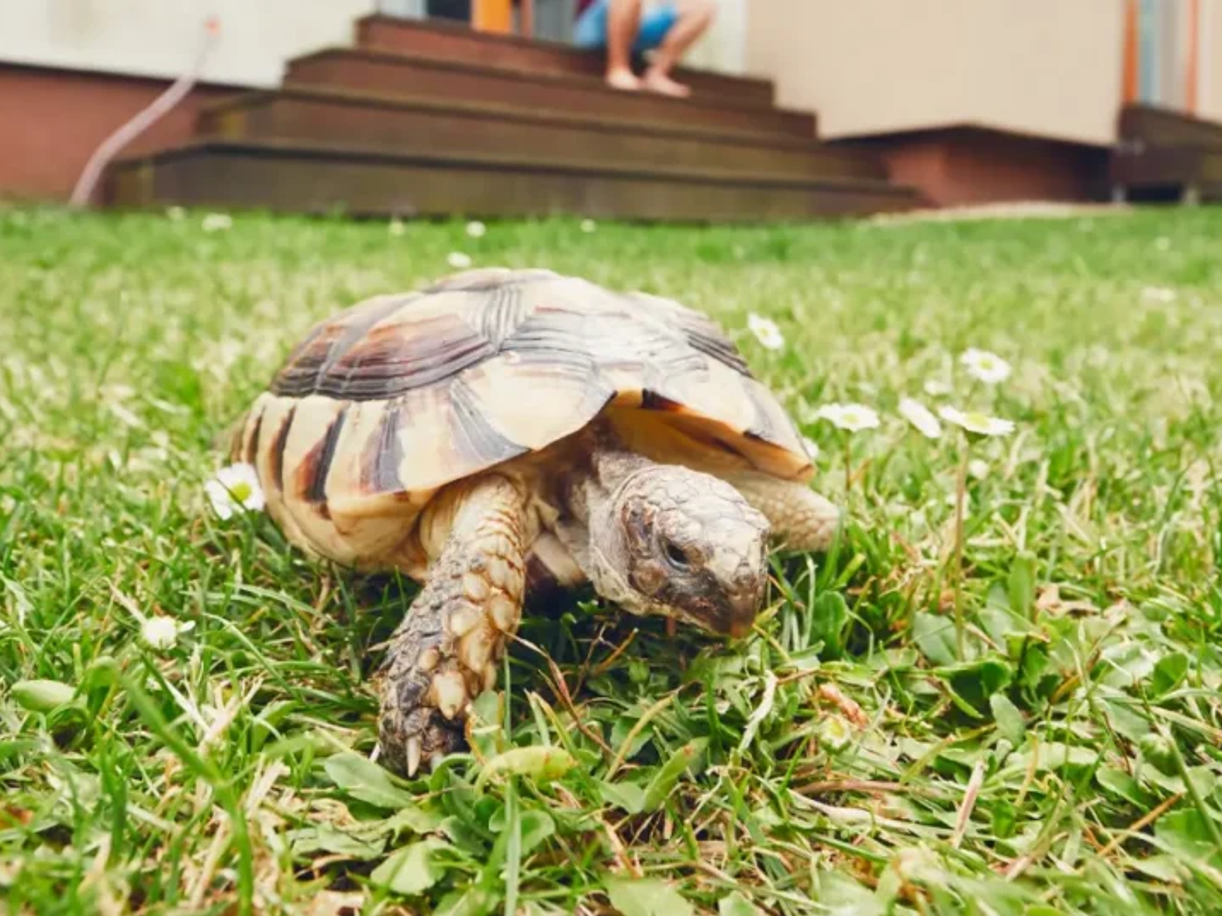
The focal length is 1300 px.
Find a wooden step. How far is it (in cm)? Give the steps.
Location: (469, 183)
Edge pixels: (111, 175), (910, 204)
Apparent size = sqrt((910 - 111)**2 + (204 - 175)**2) = 800 px
Physical size ~ 299.4 cm
Distance = focal length * physical size / apparent size = 1300 * 299.4 / 800 = 486.5 cm
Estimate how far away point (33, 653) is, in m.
0.92
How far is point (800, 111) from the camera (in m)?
6.85
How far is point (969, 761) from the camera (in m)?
0.87
